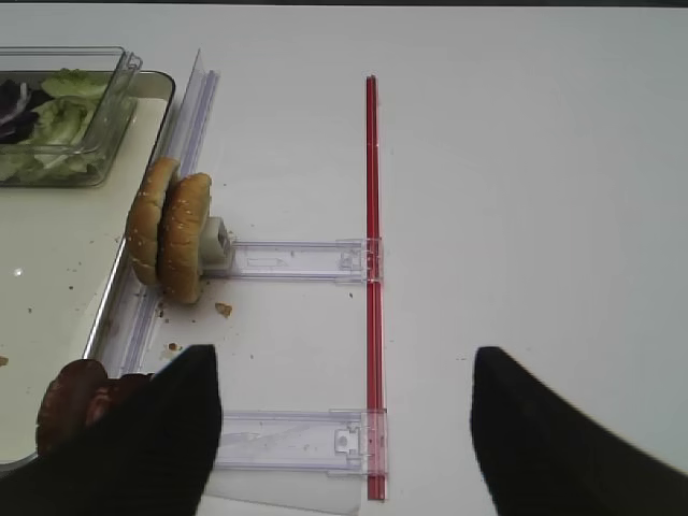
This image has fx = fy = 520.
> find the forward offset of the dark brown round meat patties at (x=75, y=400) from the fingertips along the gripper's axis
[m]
0.126 m more.
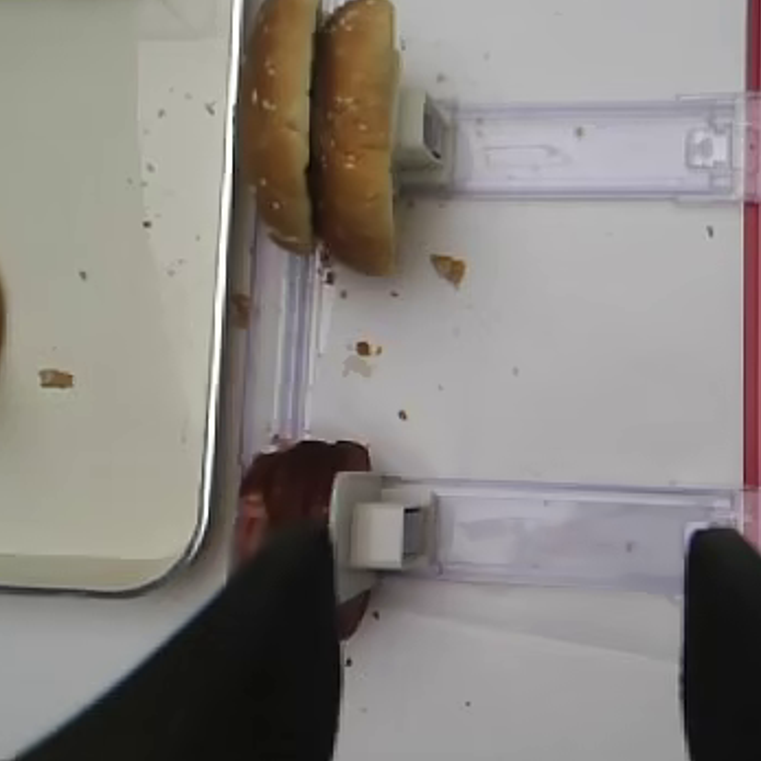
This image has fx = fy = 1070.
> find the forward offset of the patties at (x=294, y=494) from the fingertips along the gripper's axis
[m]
0.183 m more.
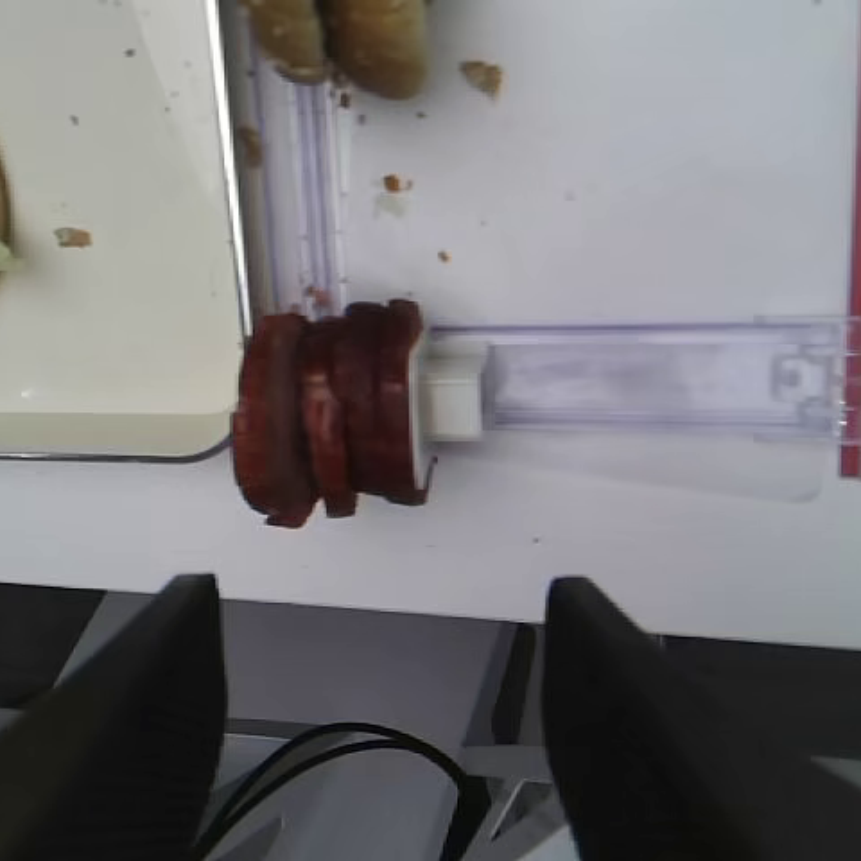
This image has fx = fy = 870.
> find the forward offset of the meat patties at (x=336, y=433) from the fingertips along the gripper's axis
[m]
0.121 m more.
